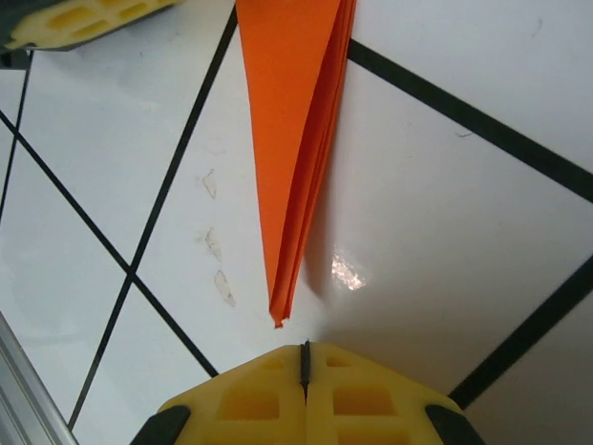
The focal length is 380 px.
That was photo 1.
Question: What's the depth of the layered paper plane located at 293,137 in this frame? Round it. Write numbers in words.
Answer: Nine centimetres.

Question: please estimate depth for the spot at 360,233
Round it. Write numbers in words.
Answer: Nine centimetres.

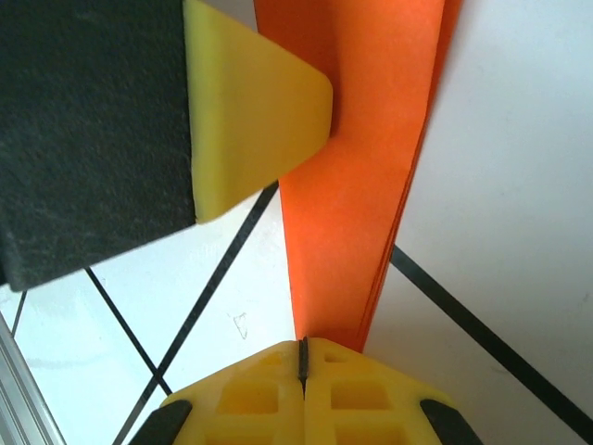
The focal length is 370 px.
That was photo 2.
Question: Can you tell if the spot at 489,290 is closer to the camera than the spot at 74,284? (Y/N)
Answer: Y.

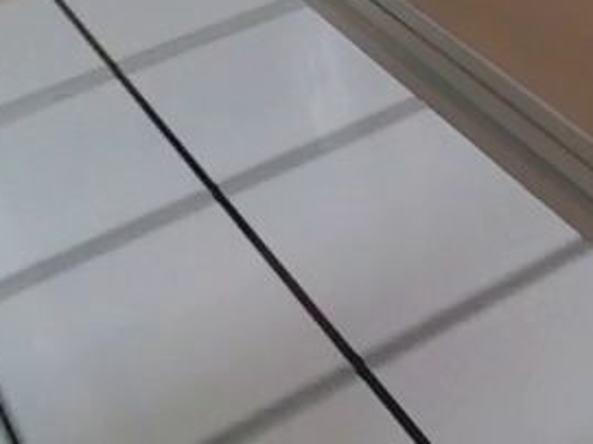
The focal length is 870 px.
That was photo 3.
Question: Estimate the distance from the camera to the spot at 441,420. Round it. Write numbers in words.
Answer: Twenty-five centimetres.

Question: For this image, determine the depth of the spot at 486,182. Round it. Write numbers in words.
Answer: Thirty-two centimetres.

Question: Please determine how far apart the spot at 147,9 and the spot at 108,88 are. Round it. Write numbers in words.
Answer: Six centimetres.

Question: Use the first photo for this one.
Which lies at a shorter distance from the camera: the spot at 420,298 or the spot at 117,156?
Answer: The spot at 420,298.

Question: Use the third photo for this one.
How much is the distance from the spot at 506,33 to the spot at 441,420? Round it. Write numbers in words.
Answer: Twenty-one centimetres.

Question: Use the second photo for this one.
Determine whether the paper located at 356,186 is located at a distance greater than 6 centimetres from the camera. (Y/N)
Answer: Y.

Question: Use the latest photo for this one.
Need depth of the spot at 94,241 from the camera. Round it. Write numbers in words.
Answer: Thirty-two centimetres.

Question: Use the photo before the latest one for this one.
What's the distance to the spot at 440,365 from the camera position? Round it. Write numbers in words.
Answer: Eight centimetres.

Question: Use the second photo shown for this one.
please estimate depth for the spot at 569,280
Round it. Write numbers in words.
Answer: Seven centimetres.

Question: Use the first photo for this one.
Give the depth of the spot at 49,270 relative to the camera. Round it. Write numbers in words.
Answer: Seventeen centimetres.

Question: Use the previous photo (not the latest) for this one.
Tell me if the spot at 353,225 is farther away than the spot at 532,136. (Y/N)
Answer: Y.

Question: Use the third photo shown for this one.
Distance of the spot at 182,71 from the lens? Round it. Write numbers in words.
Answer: Forty centimetres.

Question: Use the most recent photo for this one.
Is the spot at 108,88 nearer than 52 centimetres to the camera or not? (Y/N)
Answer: Y.

